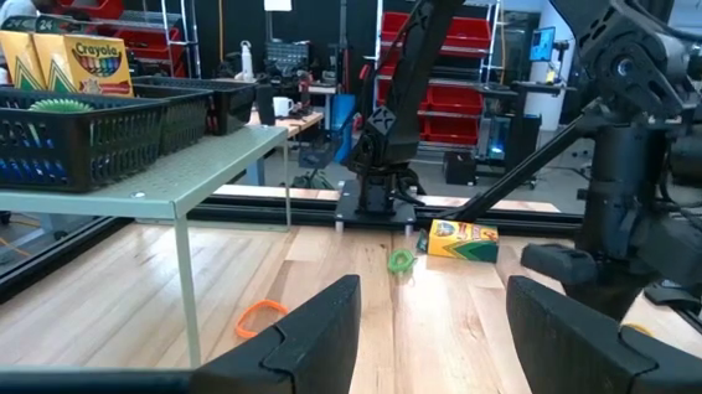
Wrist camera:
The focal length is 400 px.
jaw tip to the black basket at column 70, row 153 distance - 26.2 cm.
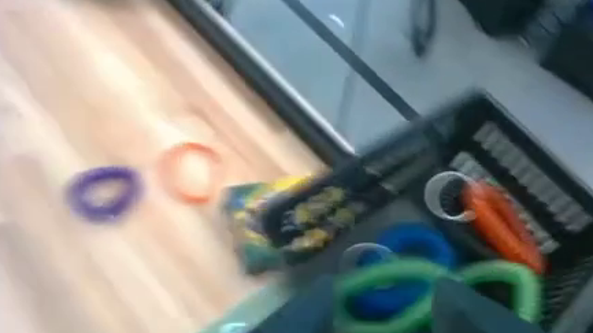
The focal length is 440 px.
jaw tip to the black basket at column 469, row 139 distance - 16.3 cm.
